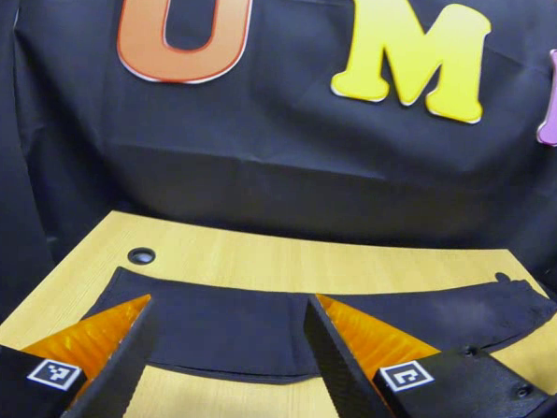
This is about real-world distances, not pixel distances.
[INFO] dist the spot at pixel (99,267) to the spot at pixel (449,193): 748 mm.
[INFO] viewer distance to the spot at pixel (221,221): 658 mm.
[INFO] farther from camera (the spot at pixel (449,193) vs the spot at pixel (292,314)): The spot at pixel (449,193).
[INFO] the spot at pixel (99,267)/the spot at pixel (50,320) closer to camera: The spot at pixel (50,320).
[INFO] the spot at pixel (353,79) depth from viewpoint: 500 mm.
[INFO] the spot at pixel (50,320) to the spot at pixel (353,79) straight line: 685 mm.
